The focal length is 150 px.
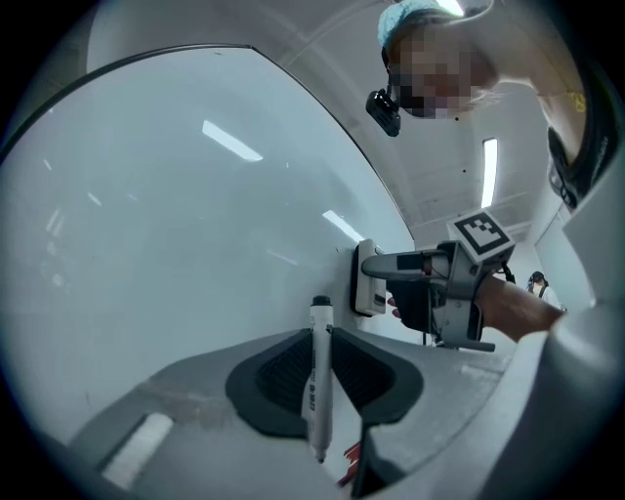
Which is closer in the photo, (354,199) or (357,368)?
(357,368)

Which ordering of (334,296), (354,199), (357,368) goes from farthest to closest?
(354,199), (334,296), (357,368)

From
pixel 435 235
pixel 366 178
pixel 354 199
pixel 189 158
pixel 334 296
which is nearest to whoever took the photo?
pixel 189 158

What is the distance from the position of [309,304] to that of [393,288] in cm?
14.1

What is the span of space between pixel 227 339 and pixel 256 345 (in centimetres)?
3.7

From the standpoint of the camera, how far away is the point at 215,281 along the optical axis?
94 mm

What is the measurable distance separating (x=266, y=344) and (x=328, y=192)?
22.0 cm

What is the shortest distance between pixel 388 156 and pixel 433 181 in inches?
42.06

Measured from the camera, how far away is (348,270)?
0.22 m

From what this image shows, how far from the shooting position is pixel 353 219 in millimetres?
270

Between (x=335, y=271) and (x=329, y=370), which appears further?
(x=335, y=271)

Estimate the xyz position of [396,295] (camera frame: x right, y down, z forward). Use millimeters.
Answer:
(127, 68, 205)

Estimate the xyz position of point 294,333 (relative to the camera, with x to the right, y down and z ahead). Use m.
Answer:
(-0.014, 0.058, 0.096)

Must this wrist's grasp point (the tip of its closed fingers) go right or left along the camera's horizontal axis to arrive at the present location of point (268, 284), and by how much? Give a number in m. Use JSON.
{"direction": "left", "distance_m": 0.048}

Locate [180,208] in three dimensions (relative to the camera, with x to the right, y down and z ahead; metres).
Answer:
(-0.098, -0.031, 0.083)

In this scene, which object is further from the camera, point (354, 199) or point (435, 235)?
point (435, 235)

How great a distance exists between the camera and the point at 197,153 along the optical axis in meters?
0.10

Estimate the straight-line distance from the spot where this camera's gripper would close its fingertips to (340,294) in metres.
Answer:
0.09

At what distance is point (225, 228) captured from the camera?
4.20 inches

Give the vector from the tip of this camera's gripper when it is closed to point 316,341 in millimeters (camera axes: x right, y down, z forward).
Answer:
(-6, 16, -7)

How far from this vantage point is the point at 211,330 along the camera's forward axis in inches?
3.28

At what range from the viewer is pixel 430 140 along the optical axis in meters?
1.66

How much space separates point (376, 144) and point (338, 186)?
250.8 cm

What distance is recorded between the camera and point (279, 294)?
0.426 feet

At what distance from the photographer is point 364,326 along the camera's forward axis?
0.22m

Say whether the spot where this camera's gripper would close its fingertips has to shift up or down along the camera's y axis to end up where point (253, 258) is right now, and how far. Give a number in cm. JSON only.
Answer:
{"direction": "up", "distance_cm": 4.7}

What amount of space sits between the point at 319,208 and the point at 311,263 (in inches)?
3.24
